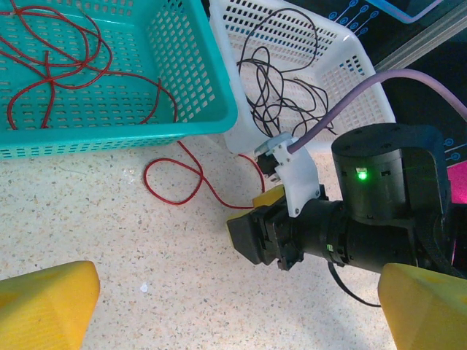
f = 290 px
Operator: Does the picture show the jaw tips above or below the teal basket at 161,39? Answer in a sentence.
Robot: In the picture, the jaw tips are below the teal basket at 161,39.
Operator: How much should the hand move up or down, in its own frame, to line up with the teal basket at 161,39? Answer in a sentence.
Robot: Shift 2.4 in up.
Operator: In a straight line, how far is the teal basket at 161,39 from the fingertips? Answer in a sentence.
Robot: It measures 14.7 in.
